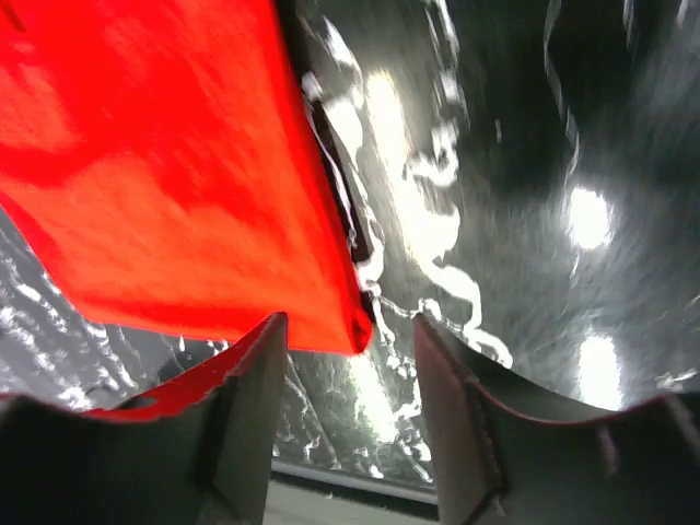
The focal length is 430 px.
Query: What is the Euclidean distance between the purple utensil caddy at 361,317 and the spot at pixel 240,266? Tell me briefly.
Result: I can't answer that: there isn't a purple utensil caddy in the photo.
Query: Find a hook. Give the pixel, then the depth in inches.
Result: There isn't a hook in this view.
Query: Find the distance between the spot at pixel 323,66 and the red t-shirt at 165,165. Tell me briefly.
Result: Around 3.5 inches, point to point.
